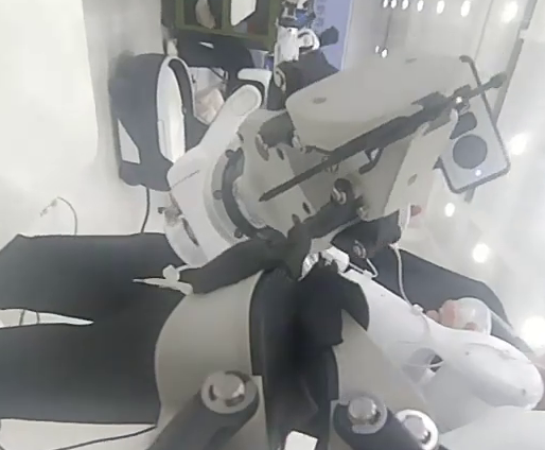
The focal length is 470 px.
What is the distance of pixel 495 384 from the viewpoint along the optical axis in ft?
1.565

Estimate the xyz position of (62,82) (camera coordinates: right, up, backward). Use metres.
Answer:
(-0.255, 0.167, -0.638)

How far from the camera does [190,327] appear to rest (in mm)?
126

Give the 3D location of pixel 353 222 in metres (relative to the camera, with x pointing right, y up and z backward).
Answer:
(0.036, -0.001, -0.200)

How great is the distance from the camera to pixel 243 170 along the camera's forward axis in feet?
0.831

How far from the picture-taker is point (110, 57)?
253.2cm

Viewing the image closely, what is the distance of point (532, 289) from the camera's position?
5886 millimetres

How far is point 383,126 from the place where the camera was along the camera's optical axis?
0.146 m

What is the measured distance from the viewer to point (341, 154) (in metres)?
0.152

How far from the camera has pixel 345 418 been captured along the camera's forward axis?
86 millimetres

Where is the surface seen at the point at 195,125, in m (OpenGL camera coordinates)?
(-0.422, 0.539, -2.896)

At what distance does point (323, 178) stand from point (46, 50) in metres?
0.519

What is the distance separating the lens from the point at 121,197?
277.1 cm
